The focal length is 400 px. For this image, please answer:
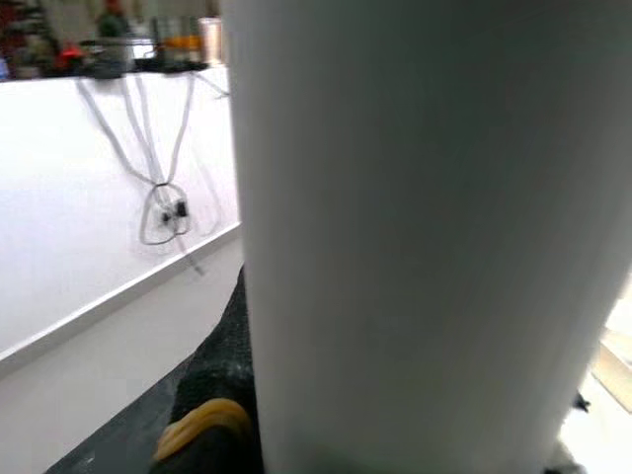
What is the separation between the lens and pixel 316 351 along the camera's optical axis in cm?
5.6

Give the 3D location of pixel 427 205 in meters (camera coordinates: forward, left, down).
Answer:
(0.046, -0.012, -0.003)

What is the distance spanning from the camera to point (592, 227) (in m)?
0.05

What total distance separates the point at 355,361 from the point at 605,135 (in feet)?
0.13

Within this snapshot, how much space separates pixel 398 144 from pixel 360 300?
2.0cm

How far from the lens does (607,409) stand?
11.25 inches

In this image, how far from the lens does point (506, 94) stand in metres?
0.04

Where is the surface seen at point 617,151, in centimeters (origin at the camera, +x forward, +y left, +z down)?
(4.6, -3.4, -1.0)

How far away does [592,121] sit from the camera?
0.04 metres

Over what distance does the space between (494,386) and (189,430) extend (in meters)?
0.05

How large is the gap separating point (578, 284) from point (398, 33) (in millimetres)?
39

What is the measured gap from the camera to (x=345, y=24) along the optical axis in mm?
42

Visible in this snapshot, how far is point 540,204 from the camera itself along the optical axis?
0.149ft

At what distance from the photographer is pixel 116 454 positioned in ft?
0.93

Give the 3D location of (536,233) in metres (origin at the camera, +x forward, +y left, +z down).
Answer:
(0.047, -0.025, 0.000)

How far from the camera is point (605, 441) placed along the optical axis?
10.40 inches
